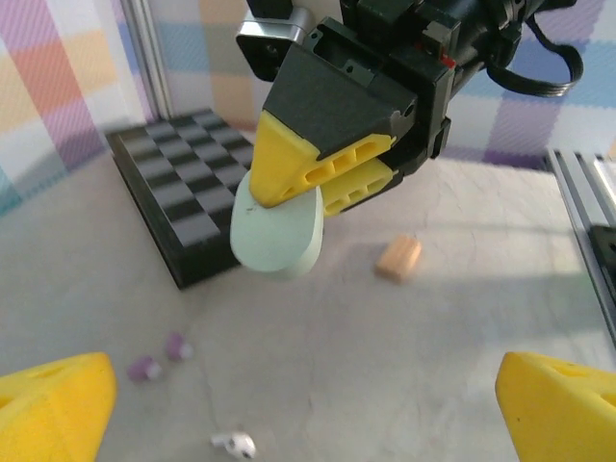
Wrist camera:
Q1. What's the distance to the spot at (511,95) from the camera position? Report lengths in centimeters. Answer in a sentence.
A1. Looking through the camera, the spot at (511,95) is about 59.0 centimeters away.

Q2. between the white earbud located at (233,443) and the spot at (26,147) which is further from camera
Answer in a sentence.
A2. Between the spot at (26,147) and the white earbud located at (233,443), the one that lies farther from the camera is the spot at (26,147).

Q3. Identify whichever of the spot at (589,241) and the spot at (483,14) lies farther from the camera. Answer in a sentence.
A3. Of the spot at (589,241) and the spot at (483,14), the camera is farther from the spot at (589,241).

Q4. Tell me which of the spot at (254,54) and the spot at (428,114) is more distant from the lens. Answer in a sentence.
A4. Depth comparison of the spot at (254,54) and the spot at (428,114): the farther is the spot at (254,54).

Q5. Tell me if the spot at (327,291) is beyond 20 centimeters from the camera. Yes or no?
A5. yes

